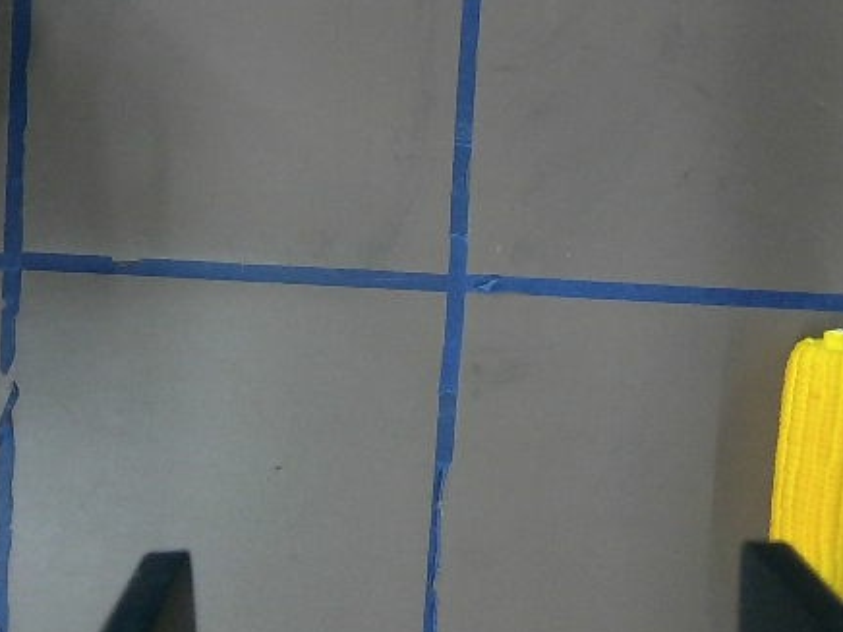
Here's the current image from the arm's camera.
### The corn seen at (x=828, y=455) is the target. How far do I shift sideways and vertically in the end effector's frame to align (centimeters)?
right by 21.1 / down by 8.4

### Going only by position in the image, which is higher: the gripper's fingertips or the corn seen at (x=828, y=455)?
the corn seen at (x=828, y=455)

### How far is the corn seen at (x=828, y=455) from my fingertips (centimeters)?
37.8

